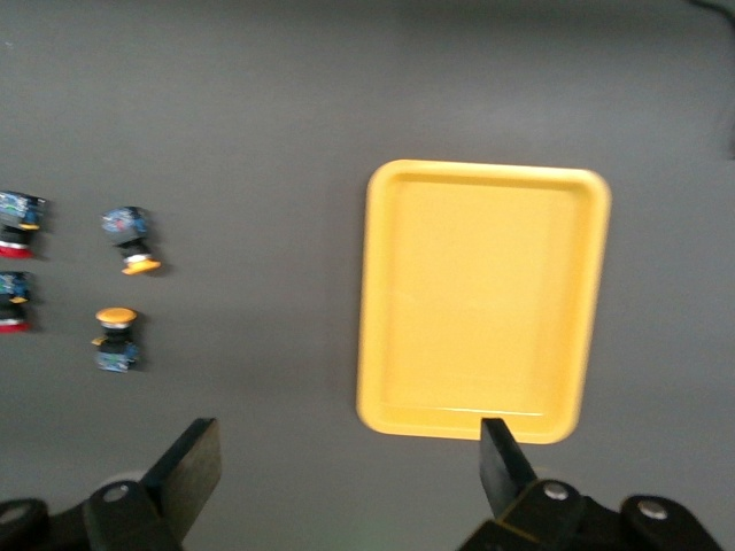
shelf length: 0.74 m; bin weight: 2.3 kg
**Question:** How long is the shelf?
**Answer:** The shelf is 0.74 m long.

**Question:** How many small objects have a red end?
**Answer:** Two of the small objects have a red end.

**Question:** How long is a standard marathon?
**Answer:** About 42.2 km

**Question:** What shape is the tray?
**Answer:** Rectangular with rounded corners

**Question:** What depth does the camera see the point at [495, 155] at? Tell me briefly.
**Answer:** It's 51.1 cm away.

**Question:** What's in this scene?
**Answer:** A yellow tray lies on a plain grey surface, with a few small dark and blue objects with red or orange ends off to the left. Two black gripper fingers reach in from the bottom edge.

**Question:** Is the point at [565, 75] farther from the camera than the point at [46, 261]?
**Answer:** No.

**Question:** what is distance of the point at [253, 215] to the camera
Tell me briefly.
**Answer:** Roughly 54.0 cm.

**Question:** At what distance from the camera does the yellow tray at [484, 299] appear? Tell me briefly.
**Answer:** 54.2 cm from the camera.

